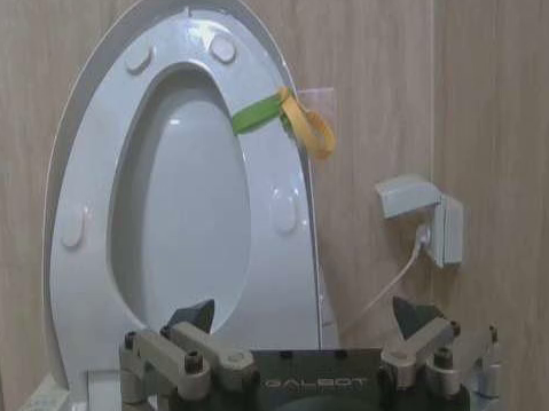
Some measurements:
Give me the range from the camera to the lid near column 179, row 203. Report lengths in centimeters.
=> 56.0 centimeters.
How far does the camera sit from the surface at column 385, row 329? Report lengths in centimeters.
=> 81.9 centimeters.
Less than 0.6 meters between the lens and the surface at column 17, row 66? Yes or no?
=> No.
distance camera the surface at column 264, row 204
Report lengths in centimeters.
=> 49.0 centimeters.
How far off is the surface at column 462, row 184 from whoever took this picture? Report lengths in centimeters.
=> 74.4 centimeters.
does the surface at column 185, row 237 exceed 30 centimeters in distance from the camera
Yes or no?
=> Yes.
